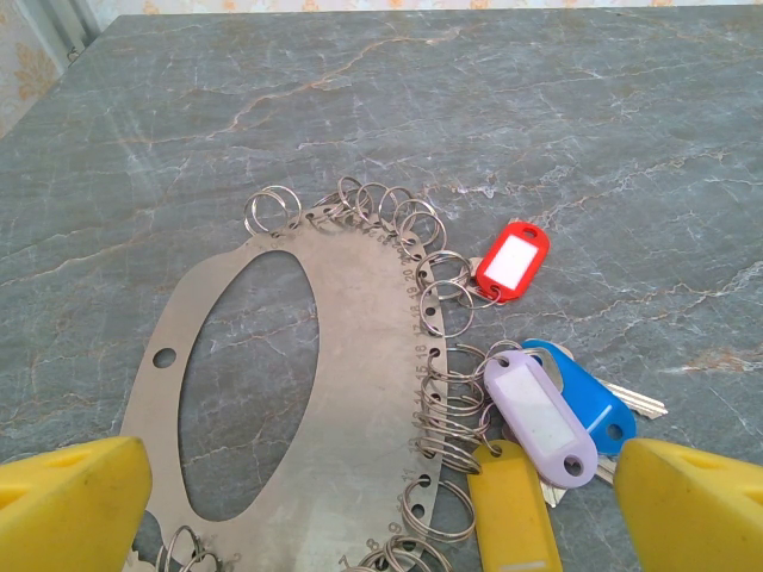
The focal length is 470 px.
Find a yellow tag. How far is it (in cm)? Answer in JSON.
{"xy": [515, 535], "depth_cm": 13.8}
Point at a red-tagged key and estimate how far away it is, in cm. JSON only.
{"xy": [509, 267], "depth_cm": 20.3}
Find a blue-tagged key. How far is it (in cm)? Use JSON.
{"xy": [608, 420], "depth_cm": 15.9}
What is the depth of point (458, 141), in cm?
26.7
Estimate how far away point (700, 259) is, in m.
0.206
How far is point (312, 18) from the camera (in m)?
0.381
